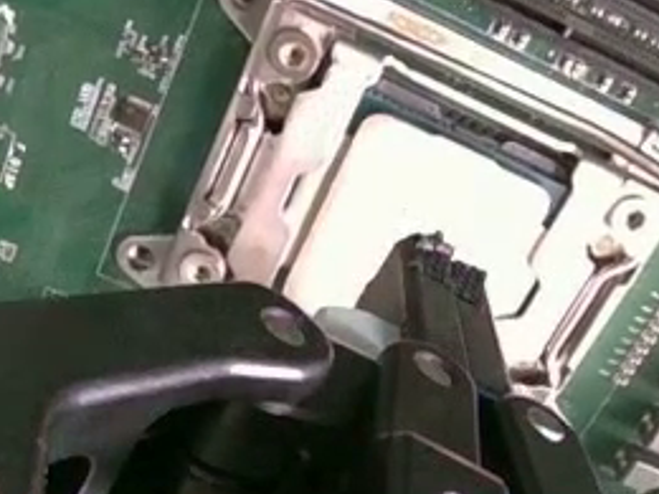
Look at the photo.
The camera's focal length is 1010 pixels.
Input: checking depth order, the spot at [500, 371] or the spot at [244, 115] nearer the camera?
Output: the spot at [500, 371]
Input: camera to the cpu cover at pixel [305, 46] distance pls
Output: 180 mm
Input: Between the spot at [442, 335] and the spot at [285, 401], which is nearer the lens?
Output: the spot at [285, 401]
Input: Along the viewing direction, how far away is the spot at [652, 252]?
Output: 196 mm
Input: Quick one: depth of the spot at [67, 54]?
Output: 191 mm
